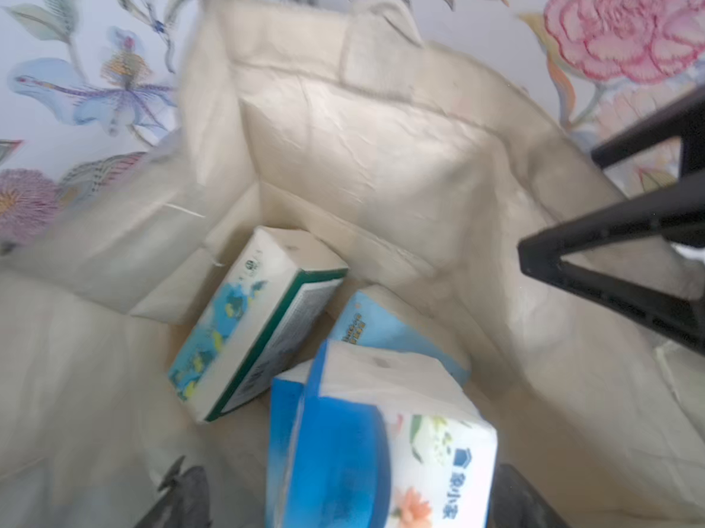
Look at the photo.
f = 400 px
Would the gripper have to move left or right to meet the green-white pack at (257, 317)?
The green-white pack at (257, 317) lies to the gripper's left.
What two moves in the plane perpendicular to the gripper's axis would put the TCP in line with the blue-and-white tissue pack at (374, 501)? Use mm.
To center the blue-and-white tissue pack at (374, 501) on the tool axis, the gripper moves 7 mm to the right and 28 mm down.
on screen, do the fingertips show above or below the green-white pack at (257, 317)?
In the camera image, the fingertips are below the green-white pack at (257, 317).
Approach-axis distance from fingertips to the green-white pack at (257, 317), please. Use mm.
The green-white pack at (257, 317) lies ahead of the gripper tips, along the gripper axis, by 171 mm.
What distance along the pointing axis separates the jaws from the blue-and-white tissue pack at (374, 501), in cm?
Measured along the approach axis, the fingertips are short of the blue-and-white tissue pack at (374, 501) by 1.6 cm.
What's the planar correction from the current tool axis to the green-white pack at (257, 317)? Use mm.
The sideways and vertical offset from the gripper's axis to the green-white pack at (257, 317) is 66 mm to the left and 69 mm down.
